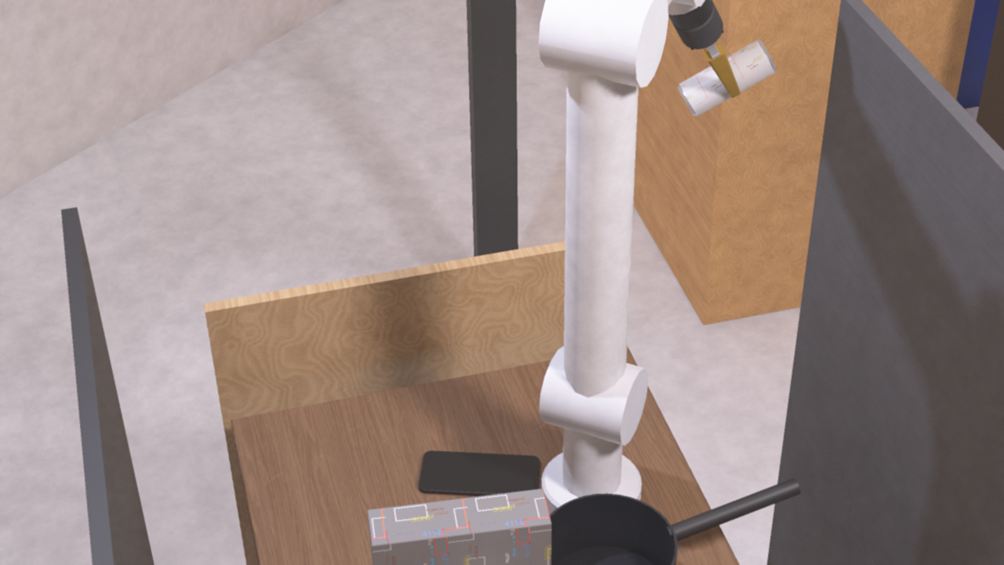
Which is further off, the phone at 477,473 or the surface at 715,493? the surface at 715,493
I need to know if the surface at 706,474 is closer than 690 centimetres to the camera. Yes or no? yes
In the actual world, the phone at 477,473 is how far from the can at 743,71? 67 centimetres
